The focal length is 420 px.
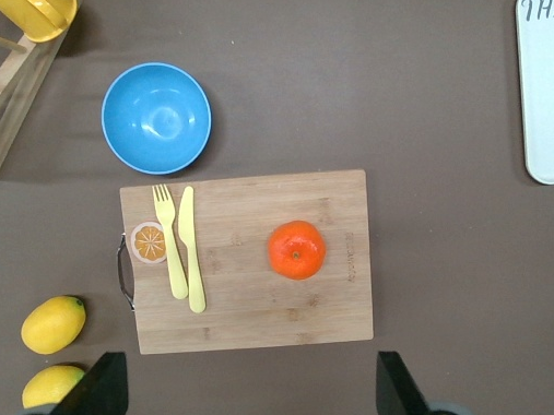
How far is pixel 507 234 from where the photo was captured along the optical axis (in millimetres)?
579

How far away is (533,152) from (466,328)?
0.852 feet

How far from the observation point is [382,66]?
552mm

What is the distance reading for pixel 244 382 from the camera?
61.2cm

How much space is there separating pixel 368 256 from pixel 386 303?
0.256 feet

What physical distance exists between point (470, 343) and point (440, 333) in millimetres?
45

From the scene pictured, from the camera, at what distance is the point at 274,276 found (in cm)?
57.8

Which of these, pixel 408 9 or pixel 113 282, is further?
pixel 113 282

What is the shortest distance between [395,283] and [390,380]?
483mm

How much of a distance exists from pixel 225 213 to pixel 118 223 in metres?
0.15

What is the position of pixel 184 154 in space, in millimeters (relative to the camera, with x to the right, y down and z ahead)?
(-119, -68, 545)

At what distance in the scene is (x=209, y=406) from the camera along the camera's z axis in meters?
0.62

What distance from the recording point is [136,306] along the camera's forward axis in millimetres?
585

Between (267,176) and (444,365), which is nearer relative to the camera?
(267,176)

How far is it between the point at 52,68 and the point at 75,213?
196mm

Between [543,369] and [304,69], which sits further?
[543,369]

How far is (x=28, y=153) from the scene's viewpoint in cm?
57.3

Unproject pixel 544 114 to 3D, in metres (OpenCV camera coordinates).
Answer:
(0.357, -0.125, 0.555)

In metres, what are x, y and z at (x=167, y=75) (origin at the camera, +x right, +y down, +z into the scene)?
(-0.135, -0.163, 0.521)

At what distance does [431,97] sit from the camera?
1.827ft

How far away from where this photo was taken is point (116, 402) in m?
0.14
